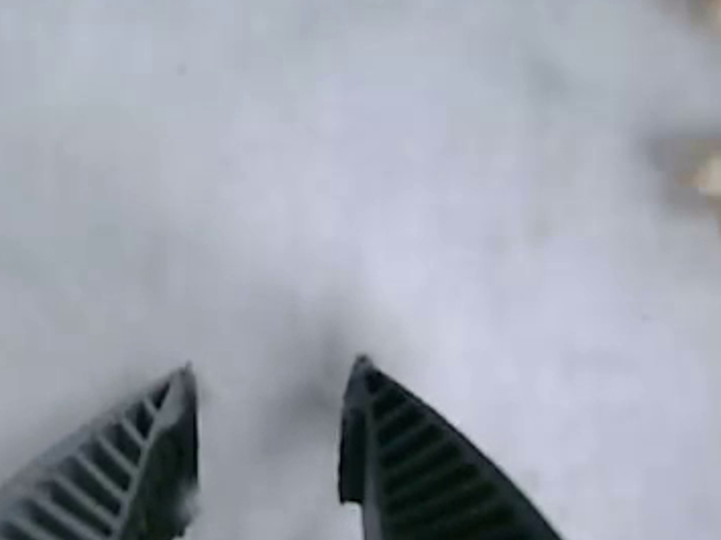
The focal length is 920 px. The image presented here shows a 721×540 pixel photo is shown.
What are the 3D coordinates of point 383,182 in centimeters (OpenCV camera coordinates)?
(0.3, -1.3, 13.9)

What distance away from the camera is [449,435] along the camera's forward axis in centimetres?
12.2

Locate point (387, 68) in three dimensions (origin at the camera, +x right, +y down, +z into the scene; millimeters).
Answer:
(4, -30, 136)

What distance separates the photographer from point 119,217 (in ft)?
0.462

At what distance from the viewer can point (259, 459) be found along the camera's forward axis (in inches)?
5.74

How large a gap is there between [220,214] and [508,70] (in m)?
0.047

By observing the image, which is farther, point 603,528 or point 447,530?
point 603,528

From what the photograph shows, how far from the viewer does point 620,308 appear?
0.141m

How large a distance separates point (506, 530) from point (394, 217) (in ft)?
0.168

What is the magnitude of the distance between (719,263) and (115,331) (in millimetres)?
91

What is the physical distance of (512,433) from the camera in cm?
14.4

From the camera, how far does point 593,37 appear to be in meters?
0.135

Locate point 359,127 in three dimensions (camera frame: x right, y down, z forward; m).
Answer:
(0.000, -0.021, 0.138)

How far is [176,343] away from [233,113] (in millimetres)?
37

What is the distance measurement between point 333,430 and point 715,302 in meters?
0.059

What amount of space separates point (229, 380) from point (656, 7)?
3.25 inches

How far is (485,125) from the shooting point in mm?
137

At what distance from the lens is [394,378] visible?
0.472 ft

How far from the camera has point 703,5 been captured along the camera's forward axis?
0.438 feet
